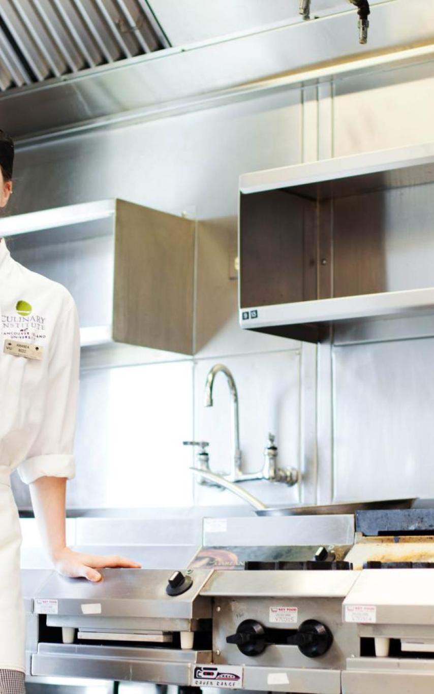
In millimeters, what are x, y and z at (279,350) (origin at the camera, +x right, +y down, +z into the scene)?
(201, 12, 3477)

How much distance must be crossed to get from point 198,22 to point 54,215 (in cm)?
79

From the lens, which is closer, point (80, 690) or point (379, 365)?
point (80, 690)

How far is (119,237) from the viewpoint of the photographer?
349 cm

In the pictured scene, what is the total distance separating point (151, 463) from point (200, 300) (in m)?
0.58

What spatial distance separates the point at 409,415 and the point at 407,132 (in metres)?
0.88

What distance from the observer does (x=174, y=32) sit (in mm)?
3551

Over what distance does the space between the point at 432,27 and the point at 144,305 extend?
49.2 inches

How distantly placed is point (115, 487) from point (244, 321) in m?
0.95

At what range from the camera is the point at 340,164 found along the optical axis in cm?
296

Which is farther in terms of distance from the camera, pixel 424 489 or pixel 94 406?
pixel 94 406

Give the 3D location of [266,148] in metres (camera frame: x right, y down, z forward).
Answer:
(0.16, -0.67, 3.62)

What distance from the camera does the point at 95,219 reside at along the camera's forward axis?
3557 mm

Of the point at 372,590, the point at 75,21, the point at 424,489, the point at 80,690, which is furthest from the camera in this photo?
the point at 75,21

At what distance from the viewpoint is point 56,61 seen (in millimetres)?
3844

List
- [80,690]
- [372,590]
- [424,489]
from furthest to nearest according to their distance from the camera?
[424,489]
[80,690]
[372,590]

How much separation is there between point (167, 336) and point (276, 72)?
950 mm

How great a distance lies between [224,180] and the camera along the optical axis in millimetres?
3707

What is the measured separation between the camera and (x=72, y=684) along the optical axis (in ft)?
7.45

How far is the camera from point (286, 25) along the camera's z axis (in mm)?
3373

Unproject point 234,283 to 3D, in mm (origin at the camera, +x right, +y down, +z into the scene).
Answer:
(57, -215, 3625)

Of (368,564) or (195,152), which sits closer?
(368,564)

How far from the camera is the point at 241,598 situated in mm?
1983
